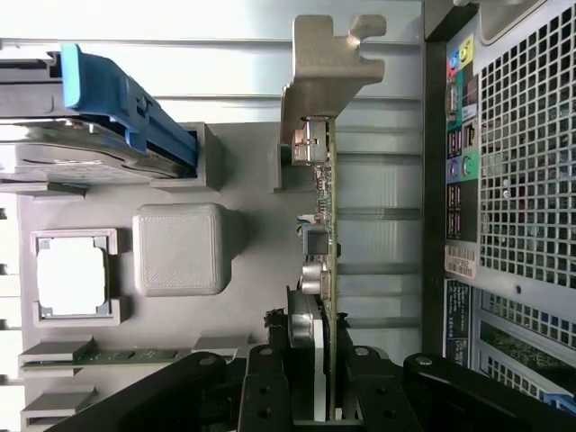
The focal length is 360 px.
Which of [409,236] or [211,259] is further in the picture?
[409,236]

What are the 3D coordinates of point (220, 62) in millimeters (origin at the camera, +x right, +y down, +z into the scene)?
(-47, -112, 251)

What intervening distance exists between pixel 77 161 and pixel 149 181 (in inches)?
3.49

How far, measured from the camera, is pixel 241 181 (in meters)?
0.248

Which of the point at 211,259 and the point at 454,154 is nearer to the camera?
the point at 211,259

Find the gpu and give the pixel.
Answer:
(324, 226)

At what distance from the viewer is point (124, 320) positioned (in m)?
0.247

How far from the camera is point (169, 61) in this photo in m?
0.250

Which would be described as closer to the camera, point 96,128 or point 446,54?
point 96,128

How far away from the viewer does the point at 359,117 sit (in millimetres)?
254

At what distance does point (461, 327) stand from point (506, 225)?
3.80 inches

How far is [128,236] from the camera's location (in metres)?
0.246

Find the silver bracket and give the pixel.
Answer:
[328, 63]

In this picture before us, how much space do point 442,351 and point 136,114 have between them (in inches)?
9.32

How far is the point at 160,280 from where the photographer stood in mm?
108

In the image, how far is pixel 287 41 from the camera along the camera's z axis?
0.251 meters

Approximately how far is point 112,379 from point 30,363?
0.051 metres

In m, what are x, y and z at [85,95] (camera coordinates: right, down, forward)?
(-0.052, -0.032, 0.090)

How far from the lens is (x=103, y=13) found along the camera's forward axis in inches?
9.81
